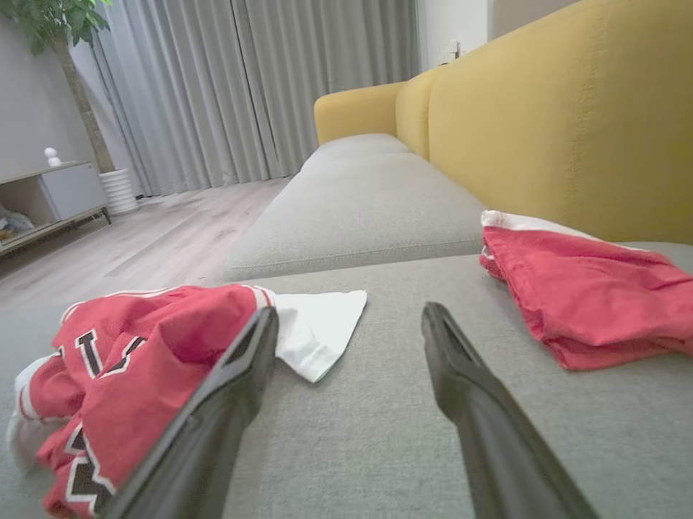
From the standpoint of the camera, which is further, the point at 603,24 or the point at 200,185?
the point at 200,185

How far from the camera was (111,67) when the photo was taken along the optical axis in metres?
3.441

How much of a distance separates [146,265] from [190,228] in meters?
0.588

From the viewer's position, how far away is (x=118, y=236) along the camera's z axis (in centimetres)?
246.4

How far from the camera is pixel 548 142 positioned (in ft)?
1.868

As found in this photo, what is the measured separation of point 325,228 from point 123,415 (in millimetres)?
549

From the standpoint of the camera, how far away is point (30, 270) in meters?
2.015

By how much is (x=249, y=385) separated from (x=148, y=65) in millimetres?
4249

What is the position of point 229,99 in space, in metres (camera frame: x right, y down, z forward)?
(-1.120, -1.537, 3.537)

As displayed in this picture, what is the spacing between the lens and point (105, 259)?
198.8 cm

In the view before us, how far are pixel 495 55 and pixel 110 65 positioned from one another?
3.915 metres

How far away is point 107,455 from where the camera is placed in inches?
6.35

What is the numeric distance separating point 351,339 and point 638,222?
50.9 centimetres

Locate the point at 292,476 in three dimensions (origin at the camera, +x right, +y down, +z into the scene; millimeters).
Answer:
(-31, 124, 194)

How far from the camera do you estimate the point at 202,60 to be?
11.243 feet

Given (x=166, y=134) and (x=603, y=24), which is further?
(x=166, y=134)

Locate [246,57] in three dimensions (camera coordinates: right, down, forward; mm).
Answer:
(-922, -1862, 3415)

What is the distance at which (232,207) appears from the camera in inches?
107.78

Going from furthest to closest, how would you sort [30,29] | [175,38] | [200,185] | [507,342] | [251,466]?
1. [200,185]
2. [175,38]
3. [30,29]
4. [507,342]
5. [251,466]

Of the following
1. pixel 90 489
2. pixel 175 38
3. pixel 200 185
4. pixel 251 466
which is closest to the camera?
pixel 90 489

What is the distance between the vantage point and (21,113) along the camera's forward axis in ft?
8.366

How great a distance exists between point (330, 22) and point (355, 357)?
3.741 meters

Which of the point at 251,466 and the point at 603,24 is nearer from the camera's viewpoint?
the point at 251,466
